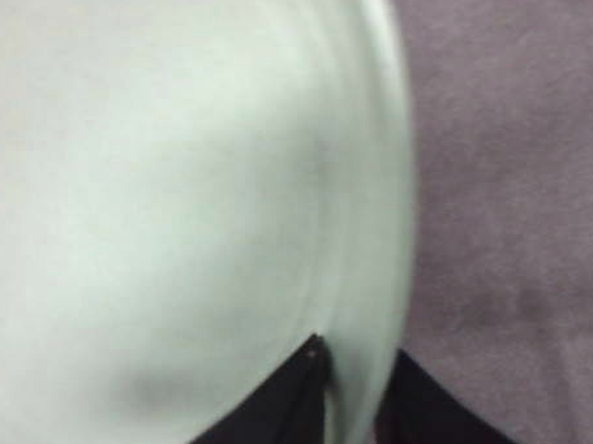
Let me check the distance from the spot at pixel <198, 277> to the spot at pixel <267, 87>. Give it in inches. -> 2.2
For this image, determine the depth of the spot at pixel <173, 412>. Give it in inches. -> 6.7
How far off is the spot at pixel <267, 87> from whoever took this picture? Give it in inches. -> 6.3
the camera and the spot at pixel <24, 340> more than 11 inches apart? True or false? -> false
